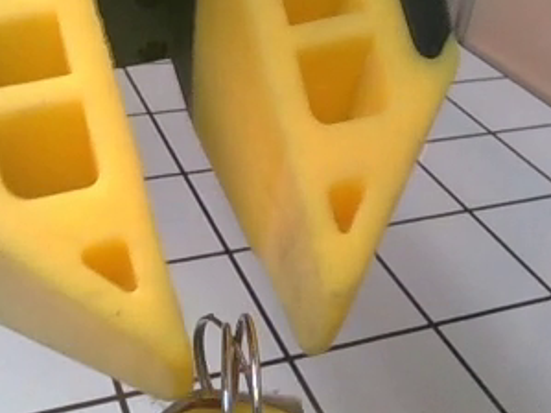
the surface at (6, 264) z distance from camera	3.1in.
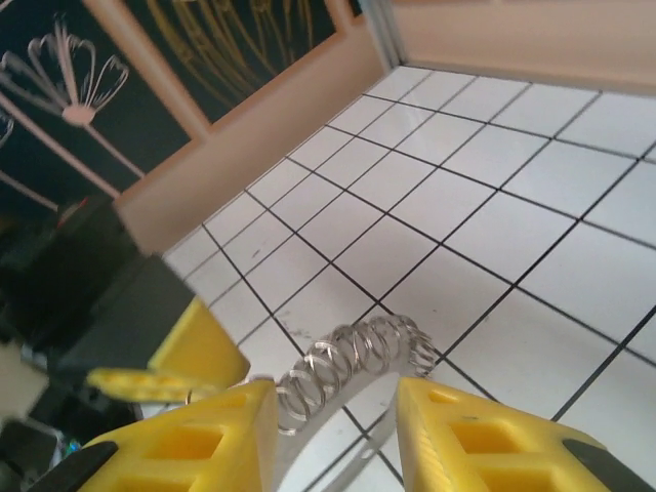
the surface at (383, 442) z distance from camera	13.8in.
